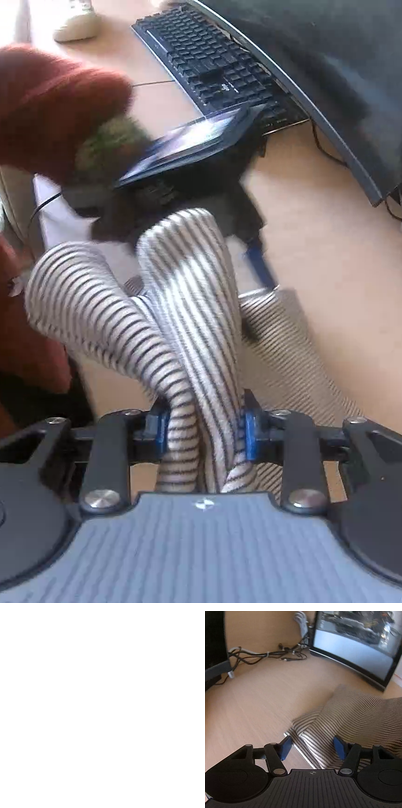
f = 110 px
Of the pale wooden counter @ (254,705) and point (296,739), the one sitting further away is the pale wooden counter @ (254,705).
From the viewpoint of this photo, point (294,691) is 27.4 cm away.
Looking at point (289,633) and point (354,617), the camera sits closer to point (354,617).
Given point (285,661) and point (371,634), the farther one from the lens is point (285,661).
